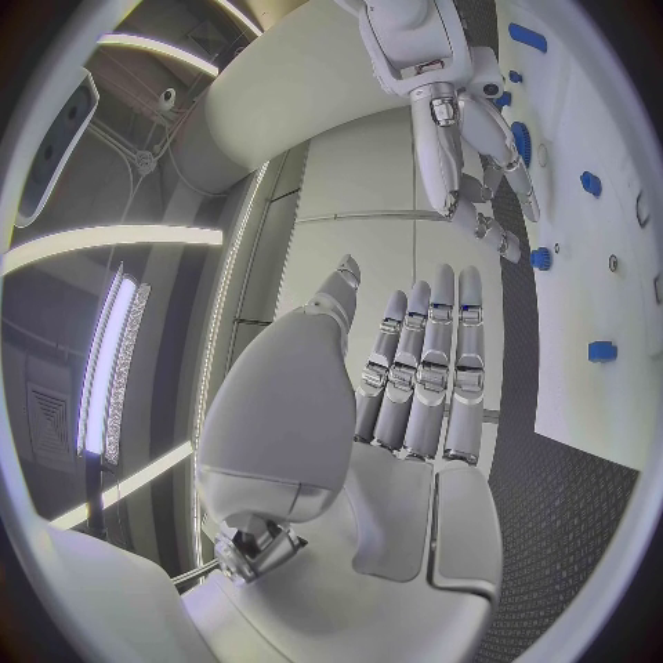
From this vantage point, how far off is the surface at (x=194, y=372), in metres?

roughly 1.305 metres

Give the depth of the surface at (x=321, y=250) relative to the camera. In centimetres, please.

roughly 115.3 centimetres

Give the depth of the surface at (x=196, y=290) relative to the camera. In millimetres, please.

roughly 1516 millimetres

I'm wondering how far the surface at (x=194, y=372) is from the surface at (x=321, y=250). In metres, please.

roughly 1.302 metres

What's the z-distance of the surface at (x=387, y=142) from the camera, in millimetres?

roughly 1062 millimetres

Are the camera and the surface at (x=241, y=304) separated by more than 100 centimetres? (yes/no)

yes

